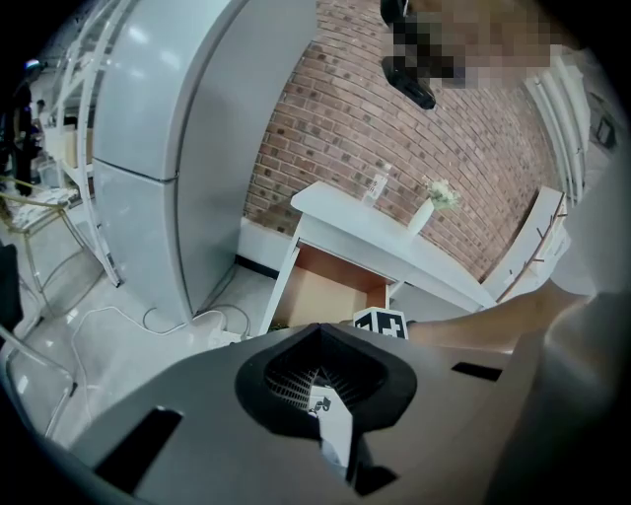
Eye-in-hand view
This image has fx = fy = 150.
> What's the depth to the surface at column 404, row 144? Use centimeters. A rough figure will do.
~61 centimetres
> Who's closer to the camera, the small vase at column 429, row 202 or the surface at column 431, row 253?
the surface at column 431, row 253
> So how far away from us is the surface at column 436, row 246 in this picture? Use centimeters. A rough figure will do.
~89 centimetres
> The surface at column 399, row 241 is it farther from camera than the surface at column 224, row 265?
nope
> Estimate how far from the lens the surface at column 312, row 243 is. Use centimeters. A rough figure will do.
~35 centimetres
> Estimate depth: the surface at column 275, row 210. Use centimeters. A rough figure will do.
~85 centimetres
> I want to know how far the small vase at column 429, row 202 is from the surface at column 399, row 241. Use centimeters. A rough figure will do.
~45 centimetres
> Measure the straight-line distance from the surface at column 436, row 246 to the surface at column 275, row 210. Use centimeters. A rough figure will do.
~111 centimetres
